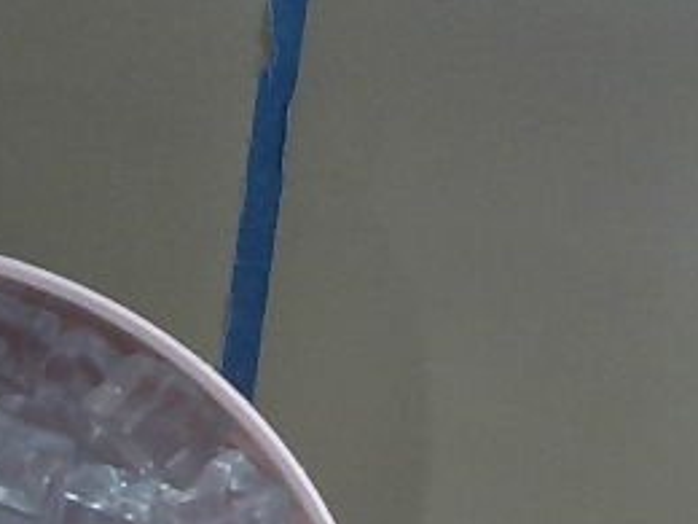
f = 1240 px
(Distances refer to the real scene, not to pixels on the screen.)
distance between pixel (446, 17) and pixel (49, 423)	6 inches
line length pixel (237, 412) to pixel (659, 337)	5 inches
estimated depth of pixel (293, 237)	13 inches
measured distance pixel (210, 30) to pixel (293, 237)	2 inches
